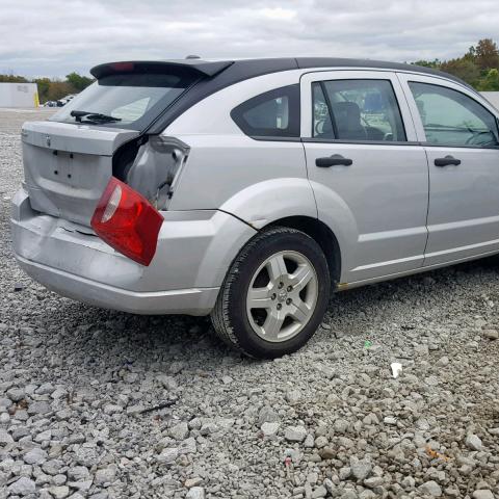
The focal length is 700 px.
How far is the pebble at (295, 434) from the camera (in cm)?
341.2
